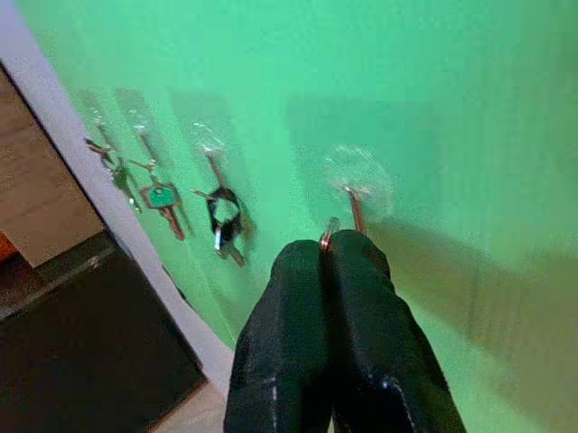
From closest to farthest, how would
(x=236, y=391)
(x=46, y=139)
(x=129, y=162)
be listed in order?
(x=236, y=391)
(x=129, y=162)
(x=46, y=139)

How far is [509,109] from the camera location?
0.233 feet

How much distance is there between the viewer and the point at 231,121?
0.486ft

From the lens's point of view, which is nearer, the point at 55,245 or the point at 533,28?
the point at 533,28

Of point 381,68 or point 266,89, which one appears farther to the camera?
point 266,89

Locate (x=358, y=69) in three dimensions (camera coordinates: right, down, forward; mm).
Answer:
(17, -35, 90)

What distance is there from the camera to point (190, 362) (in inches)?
35.38

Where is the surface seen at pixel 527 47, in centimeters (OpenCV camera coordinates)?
(4.2, -2.9, 6.4)

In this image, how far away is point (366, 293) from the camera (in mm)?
70

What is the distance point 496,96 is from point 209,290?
30.5 centimetres

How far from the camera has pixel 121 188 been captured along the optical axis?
1.070 ft

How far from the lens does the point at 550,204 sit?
0.245 feet

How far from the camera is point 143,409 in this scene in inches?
34.04

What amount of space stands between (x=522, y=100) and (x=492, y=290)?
0.167 feet

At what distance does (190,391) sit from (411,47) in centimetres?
101.2

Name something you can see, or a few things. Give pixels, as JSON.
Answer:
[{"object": "key ring", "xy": [325, 240]}, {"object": "clear stick-on hook", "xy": [354, 206]}]

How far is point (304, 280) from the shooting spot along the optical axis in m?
0.07

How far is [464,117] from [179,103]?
13.7cm
